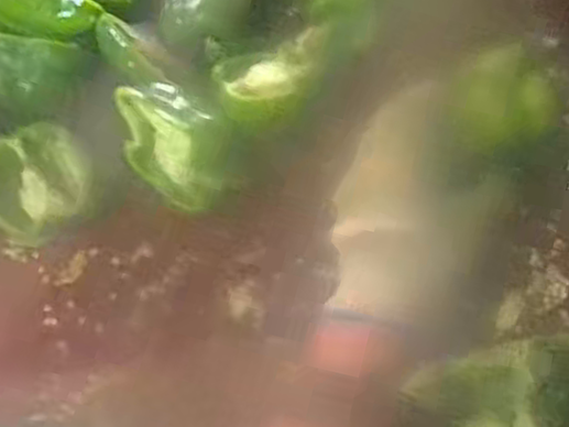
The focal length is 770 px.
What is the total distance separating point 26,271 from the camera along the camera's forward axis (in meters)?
0.516

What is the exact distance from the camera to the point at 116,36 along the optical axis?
1.702ft

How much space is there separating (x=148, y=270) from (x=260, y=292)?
74mm

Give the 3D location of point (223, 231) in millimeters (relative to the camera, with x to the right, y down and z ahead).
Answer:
(-37, 11, 504)

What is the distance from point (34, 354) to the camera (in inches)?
19.80

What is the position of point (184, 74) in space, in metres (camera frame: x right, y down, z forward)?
(-0.063, -0.090, 0.510)

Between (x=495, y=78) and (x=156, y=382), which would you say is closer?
(x=495, y=78)

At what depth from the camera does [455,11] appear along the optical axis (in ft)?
1.802

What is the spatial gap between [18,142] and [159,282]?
0.130 meters

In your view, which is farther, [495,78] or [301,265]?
[301,265]

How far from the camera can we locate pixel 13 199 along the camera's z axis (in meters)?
0.522

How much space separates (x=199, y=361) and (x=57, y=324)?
0.091m

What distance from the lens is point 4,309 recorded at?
0.512 metres

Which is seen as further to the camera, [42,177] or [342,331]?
[42,177]

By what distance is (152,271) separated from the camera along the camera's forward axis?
0.509 m

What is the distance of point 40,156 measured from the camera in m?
0.533

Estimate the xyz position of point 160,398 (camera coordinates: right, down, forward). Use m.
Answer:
(-0.072, 0.110, 0.487)

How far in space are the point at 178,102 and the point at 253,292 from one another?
0.412 feet

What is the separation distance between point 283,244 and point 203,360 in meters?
0.084

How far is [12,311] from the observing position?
20.05 inches

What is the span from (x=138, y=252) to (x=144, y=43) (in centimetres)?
13.6
